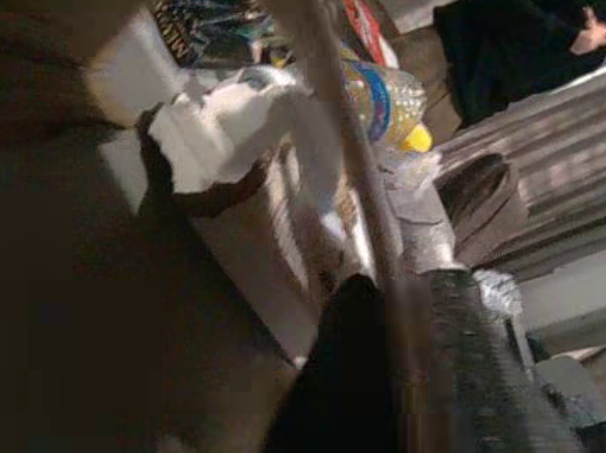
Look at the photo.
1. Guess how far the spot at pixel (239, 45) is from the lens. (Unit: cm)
roughly 24.2 centimeters
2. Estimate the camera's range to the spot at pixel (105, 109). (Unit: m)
roughly 0.137 meters
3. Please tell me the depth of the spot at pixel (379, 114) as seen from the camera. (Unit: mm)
roughly 321 millimeters
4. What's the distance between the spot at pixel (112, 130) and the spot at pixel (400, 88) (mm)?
roughly 232 millimeters
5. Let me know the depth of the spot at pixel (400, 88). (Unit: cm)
roughly 34.3 centimeters
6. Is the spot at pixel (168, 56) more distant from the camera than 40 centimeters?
no
